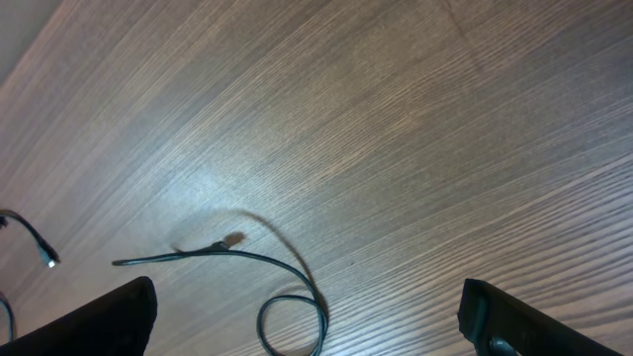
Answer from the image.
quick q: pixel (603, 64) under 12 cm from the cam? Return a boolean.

false

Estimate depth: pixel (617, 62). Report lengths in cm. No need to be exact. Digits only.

26

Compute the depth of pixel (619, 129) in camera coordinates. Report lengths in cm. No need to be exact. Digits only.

27

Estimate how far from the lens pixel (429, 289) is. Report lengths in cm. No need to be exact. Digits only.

34

